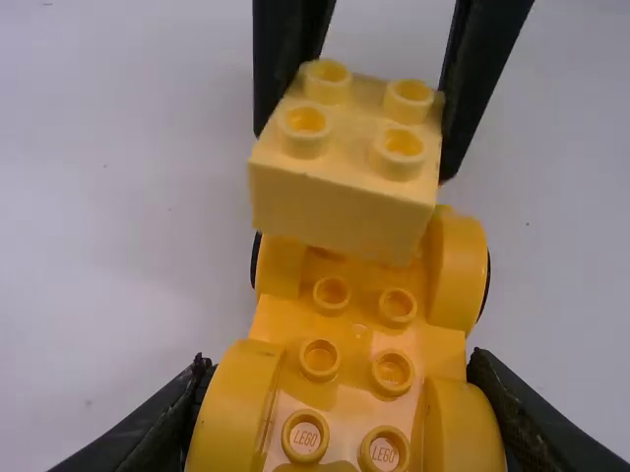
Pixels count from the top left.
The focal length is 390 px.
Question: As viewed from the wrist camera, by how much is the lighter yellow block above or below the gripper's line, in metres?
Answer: Up: 0.055 metres.

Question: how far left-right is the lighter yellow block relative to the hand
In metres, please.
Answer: Right: 0.003 metres.

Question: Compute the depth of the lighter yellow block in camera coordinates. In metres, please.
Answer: ~0.068 metres.

